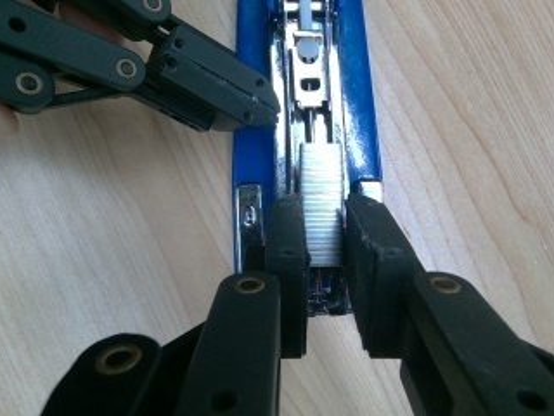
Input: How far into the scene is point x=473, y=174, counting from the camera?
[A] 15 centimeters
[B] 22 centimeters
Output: [A] 15 centimeters
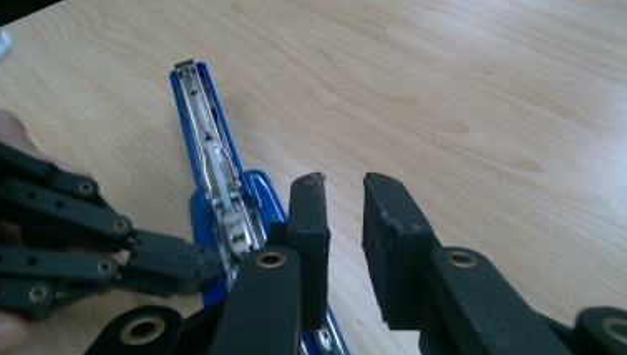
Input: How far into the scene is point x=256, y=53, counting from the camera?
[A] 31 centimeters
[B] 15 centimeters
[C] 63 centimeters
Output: [A] 31 centimeters
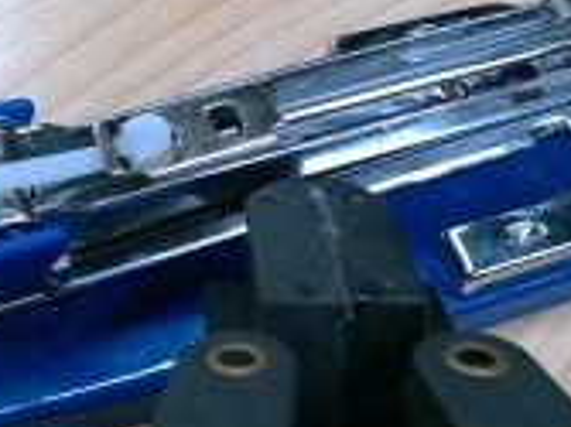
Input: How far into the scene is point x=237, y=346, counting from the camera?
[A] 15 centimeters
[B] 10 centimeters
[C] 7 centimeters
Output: [C] 7 centimeters
